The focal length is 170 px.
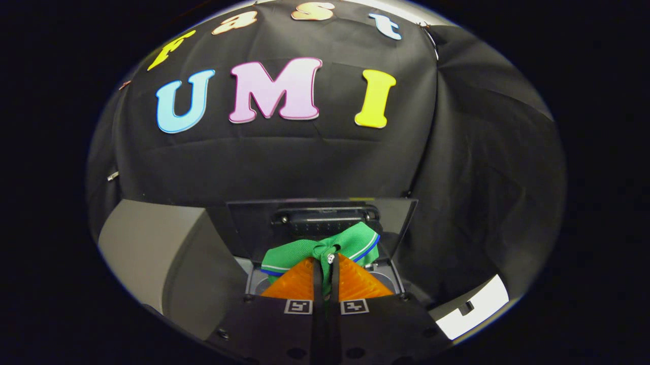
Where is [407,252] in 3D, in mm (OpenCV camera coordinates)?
(506, 467, 911)

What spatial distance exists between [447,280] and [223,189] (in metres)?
1.30

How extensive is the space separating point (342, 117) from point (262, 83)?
1.159 feet

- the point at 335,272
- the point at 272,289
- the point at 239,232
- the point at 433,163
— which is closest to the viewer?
the point at 272,289

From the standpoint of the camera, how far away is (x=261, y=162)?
64.5 centimetres

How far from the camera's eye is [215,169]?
2.003ft

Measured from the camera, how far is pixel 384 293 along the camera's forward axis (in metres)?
0.07

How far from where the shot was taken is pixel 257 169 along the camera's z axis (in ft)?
2.16

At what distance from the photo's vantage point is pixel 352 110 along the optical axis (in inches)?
22.93

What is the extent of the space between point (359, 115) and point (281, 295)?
2.247ft

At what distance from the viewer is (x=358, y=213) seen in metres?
0.30

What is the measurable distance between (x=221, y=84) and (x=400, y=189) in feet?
3.39

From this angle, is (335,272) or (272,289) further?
(335,272)

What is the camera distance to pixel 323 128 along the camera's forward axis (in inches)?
24.02

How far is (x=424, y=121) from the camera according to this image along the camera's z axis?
25.26 inches

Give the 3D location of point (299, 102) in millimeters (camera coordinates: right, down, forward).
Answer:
(-109, -372, 533)

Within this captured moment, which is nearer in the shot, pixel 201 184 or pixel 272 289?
pixel 272 289

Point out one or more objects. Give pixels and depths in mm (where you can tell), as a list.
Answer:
- green garment (325, 246)
- small grey washing machine (393, 276): 367 mm
- grey box-like block (152, 243)
